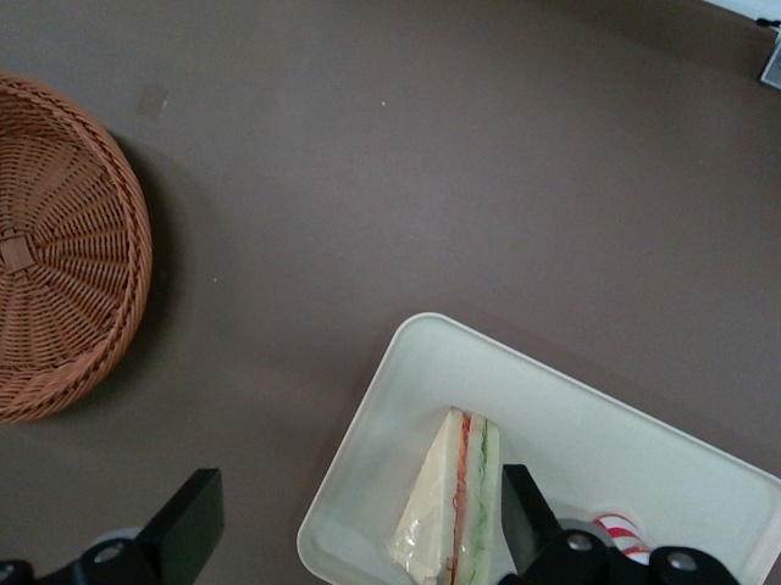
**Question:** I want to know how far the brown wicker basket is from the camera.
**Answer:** 0.432 m

